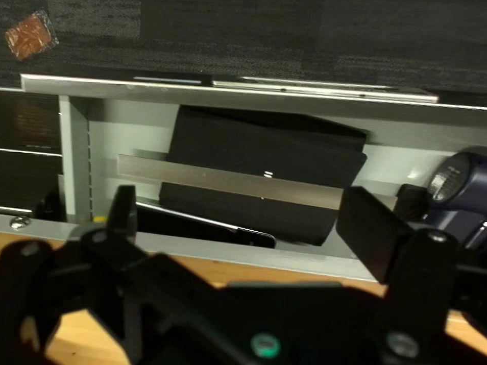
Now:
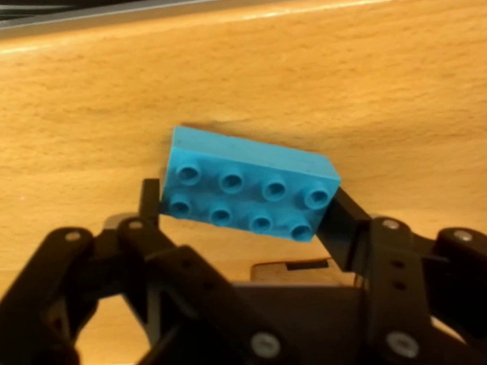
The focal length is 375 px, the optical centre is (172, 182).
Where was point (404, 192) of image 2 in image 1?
out of view
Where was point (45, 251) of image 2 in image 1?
on the gripper
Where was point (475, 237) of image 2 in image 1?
on the gripper
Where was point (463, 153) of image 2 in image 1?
out of view
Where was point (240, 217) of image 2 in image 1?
out of view
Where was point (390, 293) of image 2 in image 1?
on the gripper
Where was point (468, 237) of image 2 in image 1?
on the gripper
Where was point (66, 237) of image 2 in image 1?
on the gripper
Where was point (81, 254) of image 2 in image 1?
on the gripper
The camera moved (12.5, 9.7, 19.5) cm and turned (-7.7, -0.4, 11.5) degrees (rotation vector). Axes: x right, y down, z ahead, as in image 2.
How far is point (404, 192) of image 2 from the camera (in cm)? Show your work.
Match in image 1: out of view, so can't triangulate
Depth by eye ≈ 17.4 cm
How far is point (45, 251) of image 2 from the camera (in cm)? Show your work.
Match in image 1: it moves with the camera, so can't triangulate
Depth by eye ≈ 10.6 cm
